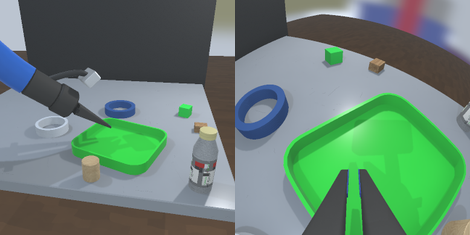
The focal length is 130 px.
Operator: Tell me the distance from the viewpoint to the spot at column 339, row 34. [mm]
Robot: 2402mm
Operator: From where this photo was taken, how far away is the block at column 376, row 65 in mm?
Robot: 285mm
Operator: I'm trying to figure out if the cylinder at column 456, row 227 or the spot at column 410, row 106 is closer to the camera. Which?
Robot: The cylinder at column 456, row 227
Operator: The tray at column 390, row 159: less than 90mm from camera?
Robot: Nope
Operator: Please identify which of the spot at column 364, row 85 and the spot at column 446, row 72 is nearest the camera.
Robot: The spot at column 364, row 85
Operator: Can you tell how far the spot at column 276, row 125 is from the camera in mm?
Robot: 176mm
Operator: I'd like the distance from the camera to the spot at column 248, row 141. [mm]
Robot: 162mm
